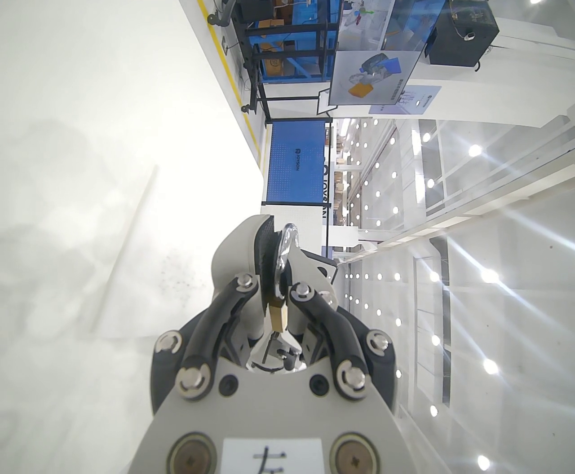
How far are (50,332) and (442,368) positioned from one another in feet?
21.062

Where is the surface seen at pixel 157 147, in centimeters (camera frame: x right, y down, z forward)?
(-14.7, -10.9, 25.4)

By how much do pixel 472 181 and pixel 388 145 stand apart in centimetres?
270.5

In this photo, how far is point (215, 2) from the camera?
5.309 ft

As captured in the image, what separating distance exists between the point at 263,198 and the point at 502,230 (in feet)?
14.398

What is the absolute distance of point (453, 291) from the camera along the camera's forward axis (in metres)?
4.374

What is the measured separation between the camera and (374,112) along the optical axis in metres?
3.277

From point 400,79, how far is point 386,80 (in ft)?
0.454

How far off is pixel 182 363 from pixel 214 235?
39.1 cm

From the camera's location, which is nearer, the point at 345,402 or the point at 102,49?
the point at 345,402

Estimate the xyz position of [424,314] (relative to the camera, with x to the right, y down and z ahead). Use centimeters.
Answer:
(350.4, 187.7, 502.8)

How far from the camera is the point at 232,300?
8.6cm

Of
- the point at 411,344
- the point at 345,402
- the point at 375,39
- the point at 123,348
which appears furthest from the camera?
the point at 411,344

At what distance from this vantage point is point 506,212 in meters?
3.675

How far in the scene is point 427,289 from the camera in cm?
502.5

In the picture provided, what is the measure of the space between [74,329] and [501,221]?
18.341ft

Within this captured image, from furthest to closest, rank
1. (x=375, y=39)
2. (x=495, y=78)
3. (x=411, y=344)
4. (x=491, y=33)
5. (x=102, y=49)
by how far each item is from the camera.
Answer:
(x=411, y=344)
(x=495, y=78)
(x=491, y=33)
(x=375, y=39)
(x=102, y=49)

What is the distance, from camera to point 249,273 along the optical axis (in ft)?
0.324

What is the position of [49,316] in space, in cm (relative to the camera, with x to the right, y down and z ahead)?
(-17.8, 6.2, 15.3)

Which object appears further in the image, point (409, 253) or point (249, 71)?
point (409, 253)

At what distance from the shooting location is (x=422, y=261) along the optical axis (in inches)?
206.19

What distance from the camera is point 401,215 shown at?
18.786ft

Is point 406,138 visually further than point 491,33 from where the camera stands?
Yes
